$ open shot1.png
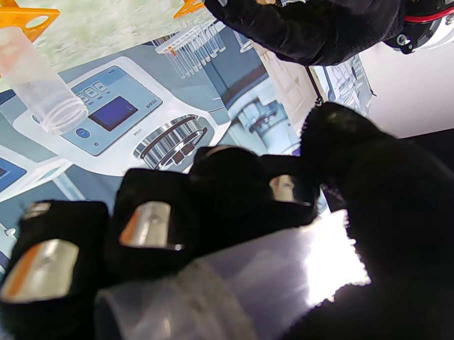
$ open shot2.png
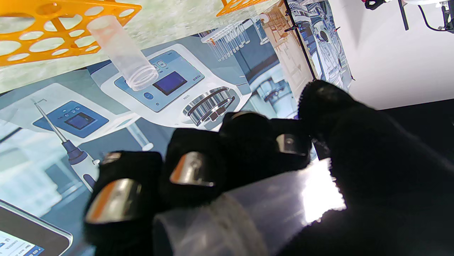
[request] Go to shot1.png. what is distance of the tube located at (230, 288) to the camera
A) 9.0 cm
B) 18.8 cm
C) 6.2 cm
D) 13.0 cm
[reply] C
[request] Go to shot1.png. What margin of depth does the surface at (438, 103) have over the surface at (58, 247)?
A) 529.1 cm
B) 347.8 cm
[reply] B
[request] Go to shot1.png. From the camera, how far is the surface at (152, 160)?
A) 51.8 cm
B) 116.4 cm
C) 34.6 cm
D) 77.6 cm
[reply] D
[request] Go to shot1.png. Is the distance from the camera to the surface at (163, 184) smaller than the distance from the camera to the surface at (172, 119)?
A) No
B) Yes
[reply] B
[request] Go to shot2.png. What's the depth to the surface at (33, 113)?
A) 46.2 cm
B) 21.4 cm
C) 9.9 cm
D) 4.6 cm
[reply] A
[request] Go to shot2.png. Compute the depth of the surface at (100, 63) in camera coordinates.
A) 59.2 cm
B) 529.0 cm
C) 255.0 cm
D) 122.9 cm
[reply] A
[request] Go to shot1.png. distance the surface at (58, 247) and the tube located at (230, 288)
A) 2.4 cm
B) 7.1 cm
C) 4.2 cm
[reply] C
